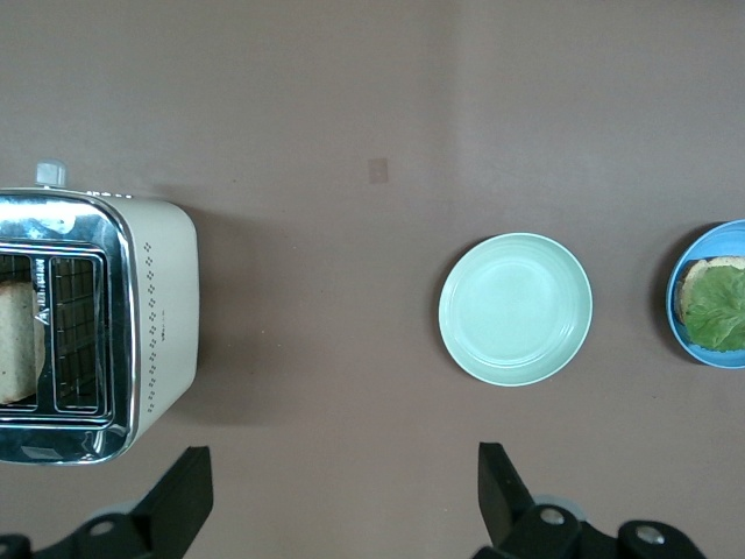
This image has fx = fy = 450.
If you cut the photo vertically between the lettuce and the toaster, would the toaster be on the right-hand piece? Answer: No
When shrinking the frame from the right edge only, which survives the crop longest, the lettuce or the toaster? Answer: The toaster
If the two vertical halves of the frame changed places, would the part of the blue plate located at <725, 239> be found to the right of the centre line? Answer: No
